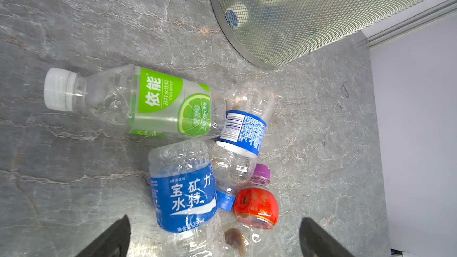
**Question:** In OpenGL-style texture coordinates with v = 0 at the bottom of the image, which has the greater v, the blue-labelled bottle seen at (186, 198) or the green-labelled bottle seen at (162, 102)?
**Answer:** the green-labelled bottle

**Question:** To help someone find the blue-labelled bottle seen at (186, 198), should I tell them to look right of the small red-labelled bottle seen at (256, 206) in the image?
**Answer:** no

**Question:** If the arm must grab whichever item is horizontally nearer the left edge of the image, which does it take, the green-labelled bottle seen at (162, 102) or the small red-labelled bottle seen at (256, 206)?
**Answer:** the green-labelled bottle

